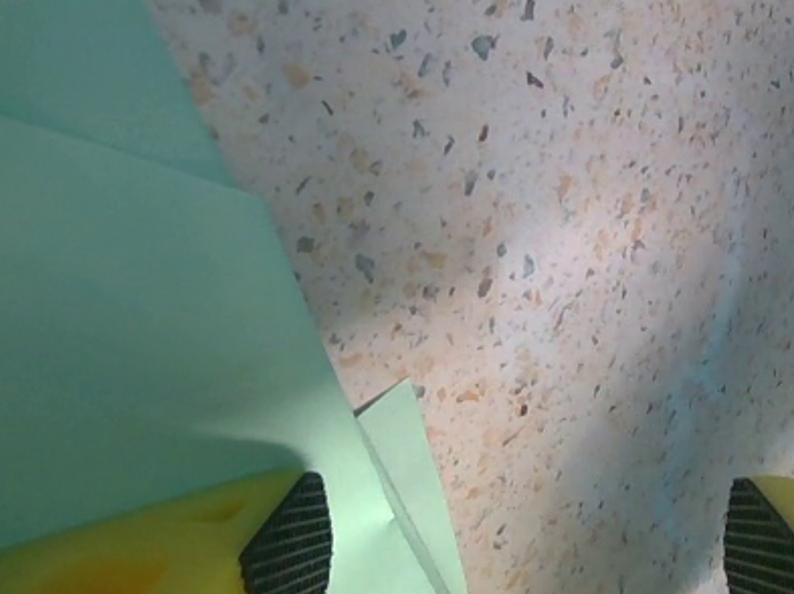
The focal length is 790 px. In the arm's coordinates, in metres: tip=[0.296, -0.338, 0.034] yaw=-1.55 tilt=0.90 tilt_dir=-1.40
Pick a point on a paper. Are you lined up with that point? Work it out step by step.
Paper: pixel (31, 243)
Where the gripper would land if it went straight down: (389, 433)
Error right in the picture ≈ -0.038 m
Error up in the picture ≈ 0.039 m
Picture right, in the arm's axes = (cos(yaw), sin(yaw)) = (cos(-1.55), sin(-1.55)) = (0.021, -1.000)
Picture up, in the arm's axes = (-sin(yaw), cos(yaw)) = (1.000, 0.021)
Move = error right * picture right + error up * picture up = -0.038 * (0.021, -1.000) + 0.039 * (1.000, 0.021) = (0.038, 0.039) m
Target = tip + move = (0.296, -0.338) + (0.038, 0.039) = (0.334, -0.299) m
Distance to move = sqrt(0.038^2 + 0.039^2) = 0.054 m
Lined up (within 0.02 m)? 0.054 >= 0.02, so no
